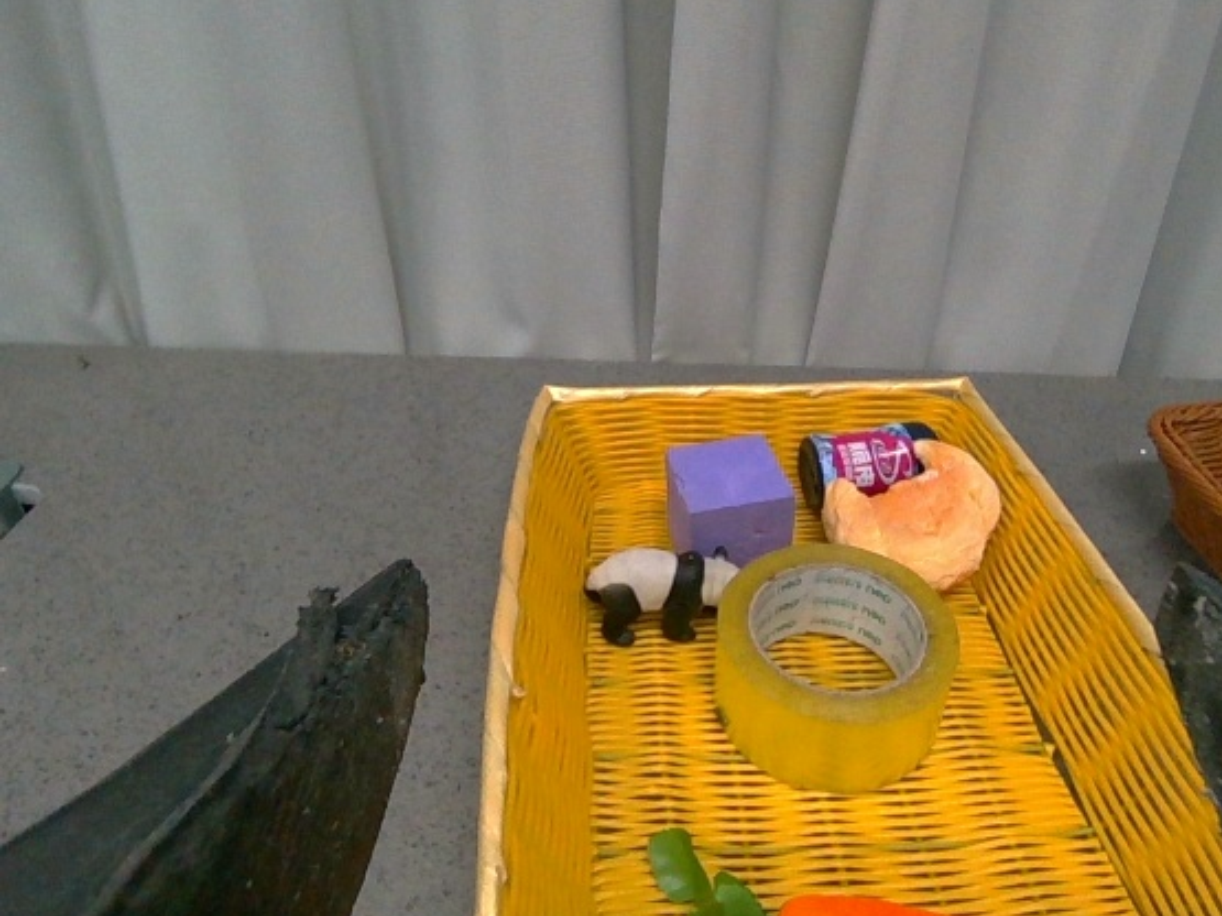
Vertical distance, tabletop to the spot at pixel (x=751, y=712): 3.6 centimetres
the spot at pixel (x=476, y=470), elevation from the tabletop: 0.0 centimetres
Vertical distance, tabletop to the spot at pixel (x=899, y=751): 3.3 centimetres
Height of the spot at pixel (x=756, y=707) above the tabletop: 4.3 centimetres
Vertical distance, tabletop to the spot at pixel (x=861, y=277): 8.2 centimetres
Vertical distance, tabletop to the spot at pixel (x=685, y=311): 4.9 centimetres
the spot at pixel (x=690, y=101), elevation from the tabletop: 21.0 centimetres
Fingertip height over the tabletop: 27.4 centimetres
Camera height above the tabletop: 34.5 centimetres
